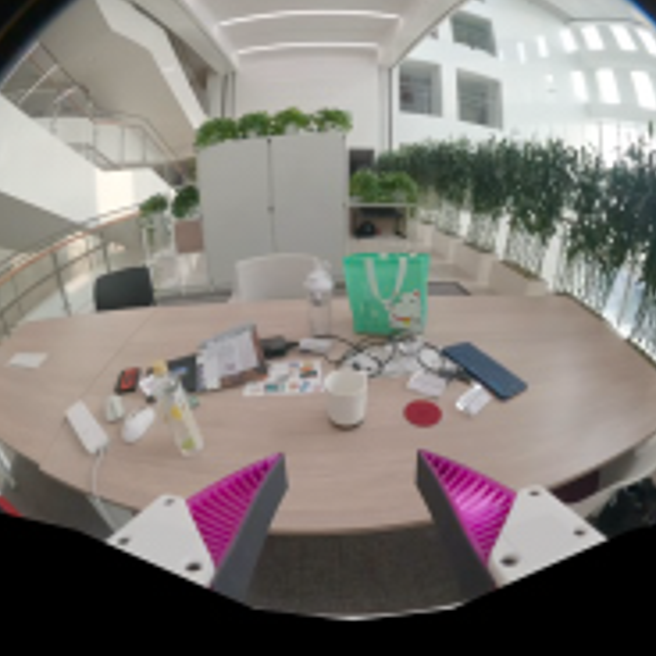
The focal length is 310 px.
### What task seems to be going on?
Possibly picking up or moving tabletop items

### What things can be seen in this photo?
A wooden table holds a bag, a cup, bottles, cables, papers, a flat dark blue item and a red disc, with chairs, plants and a cabinet behind it.

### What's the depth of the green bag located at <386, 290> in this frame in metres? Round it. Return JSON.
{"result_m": 1.0}

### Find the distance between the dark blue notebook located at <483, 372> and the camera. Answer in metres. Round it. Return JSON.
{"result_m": 0.8}

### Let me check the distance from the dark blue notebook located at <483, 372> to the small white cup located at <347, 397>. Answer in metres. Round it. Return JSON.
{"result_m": 0.4}

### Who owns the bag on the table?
I can't tell from the photo who owns the bag.

